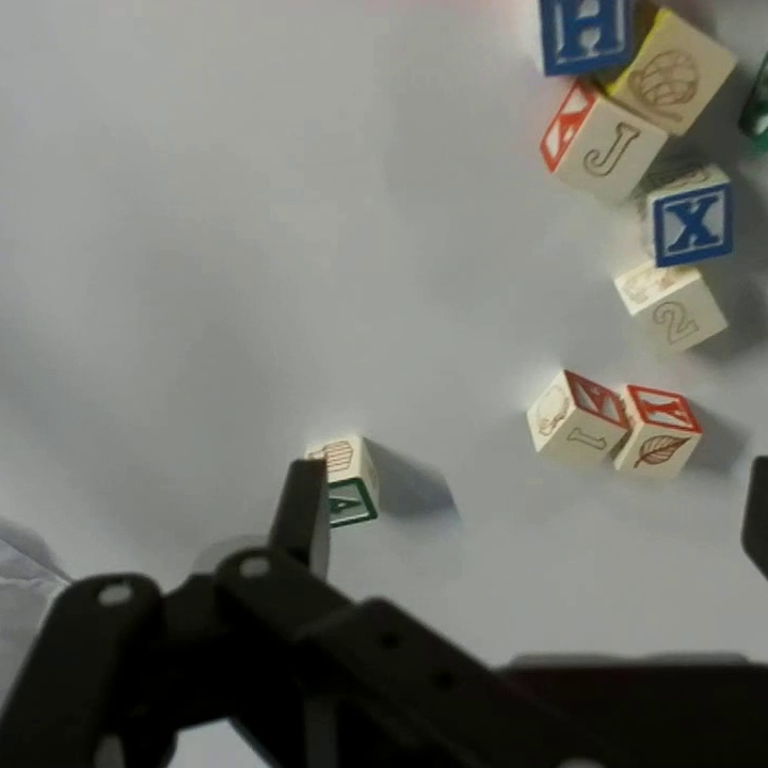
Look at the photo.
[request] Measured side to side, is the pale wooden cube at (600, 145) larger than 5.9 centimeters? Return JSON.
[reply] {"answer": false}
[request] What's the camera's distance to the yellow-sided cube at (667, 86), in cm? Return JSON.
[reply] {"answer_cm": 25.7}
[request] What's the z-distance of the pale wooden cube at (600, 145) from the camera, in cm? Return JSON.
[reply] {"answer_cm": 26.8}
